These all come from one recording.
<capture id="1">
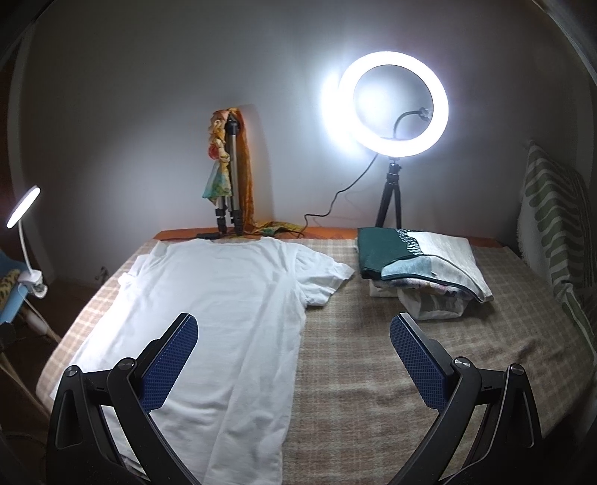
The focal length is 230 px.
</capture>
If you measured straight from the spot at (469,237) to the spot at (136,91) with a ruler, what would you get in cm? 118.4 centimetres
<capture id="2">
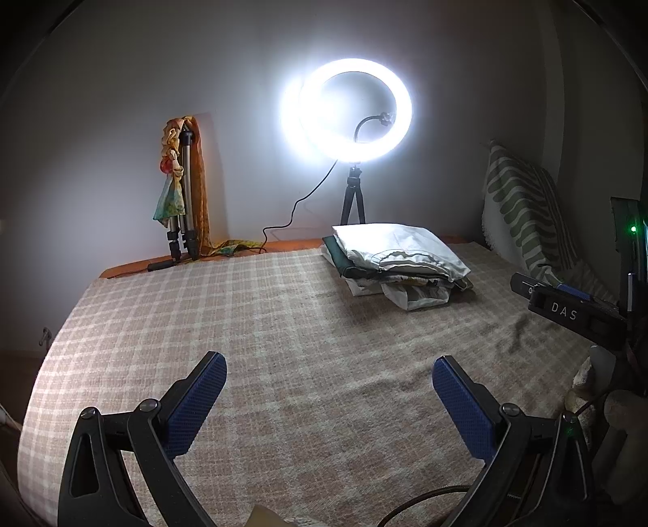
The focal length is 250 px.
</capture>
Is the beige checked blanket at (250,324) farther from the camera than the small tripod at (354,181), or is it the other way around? The small tripod
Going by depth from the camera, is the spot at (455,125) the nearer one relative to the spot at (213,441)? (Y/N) N
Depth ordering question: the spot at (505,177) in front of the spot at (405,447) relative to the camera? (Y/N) N
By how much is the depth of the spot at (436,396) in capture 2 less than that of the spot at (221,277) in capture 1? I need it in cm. 18.0 centimetres
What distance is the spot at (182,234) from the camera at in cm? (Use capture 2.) 50.4 centimetres
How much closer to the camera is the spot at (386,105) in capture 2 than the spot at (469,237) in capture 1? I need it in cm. 10.3 centimetres
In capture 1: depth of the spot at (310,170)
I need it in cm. 55.3 centimetres
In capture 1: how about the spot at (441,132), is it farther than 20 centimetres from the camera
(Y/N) Y
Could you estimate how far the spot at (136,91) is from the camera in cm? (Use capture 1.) 47.7 centimetres
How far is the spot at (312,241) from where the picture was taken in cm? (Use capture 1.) 55.6 centimetres
